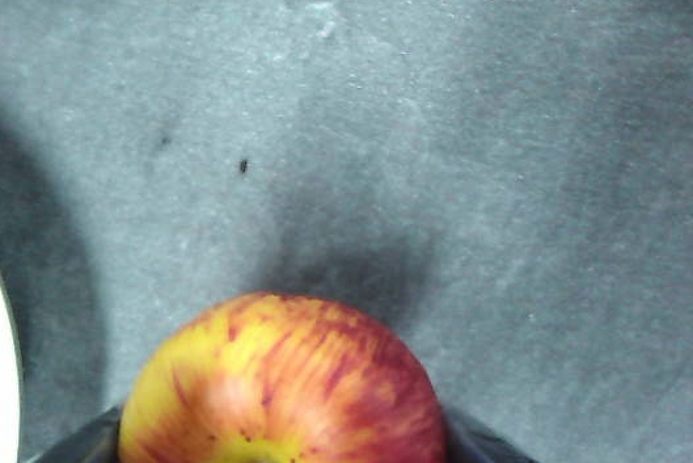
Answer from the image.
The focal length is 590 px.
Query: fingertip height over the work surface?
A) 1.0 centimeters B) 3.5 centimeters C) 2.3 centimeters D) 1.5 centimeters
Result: B) 3.5 centimeters
